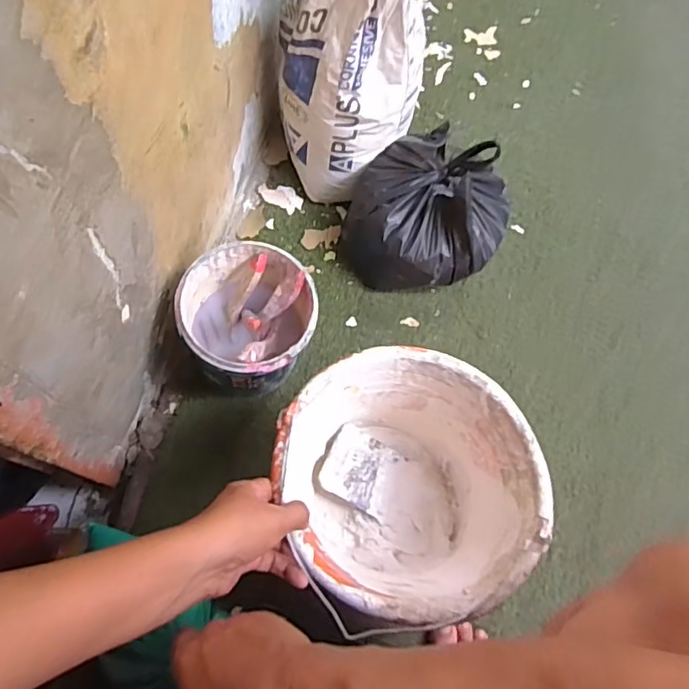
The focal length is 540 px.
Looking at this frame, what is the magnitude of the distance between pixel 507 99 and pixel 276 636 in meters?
0.980

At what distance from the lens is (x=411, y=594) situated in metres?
0.516

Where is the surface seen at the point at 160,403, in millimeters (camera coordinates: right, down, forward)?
(-268, 83, 748)

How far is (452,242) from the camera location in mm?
772

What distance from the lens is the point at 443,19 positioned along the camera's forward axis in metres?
1.075

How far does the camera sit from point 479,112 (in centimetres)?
100.4

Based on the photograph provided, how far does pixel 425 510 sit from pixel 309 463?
140mm

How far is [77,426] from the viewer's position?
0.526m

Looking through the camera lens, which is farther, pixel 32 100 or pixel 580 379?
pixel 580 379

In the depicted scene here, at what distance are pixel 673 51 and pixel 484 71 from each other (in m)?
0.408

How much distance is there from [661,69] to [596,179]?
343 mm

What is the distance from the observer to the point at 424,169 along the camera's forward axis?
74.8 centimetres

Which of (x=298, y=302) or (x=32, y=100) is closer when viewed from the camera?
(x=32, y=100)

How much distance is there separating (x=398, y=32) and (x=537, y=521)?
546 mm

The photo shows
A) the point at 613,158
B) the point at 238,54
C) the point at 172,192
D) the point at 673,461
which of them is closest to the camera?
the point at 172,192

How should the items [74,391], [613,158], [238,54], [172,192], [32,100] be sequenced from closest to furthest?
1. [32,100]
2. [74,391]
3. [172,192]
4. [238,54]
5. [613,158]

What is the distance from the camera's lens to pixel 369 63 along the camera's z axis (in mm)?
645

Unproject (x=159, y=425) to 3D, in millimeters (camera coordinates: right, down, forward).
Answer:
(-263, 113, 734)

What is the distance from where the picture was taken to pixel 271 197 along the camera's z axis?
877 mm

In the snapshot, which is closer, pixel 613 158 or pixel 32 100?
pixel 32 100

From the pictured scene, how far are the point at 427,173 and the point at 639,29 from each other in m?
0.737

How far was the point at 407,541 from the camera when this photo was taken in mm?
632

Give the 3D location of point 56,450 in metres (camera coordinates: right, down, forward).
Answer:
(-0.285, 0.105, 0.499)
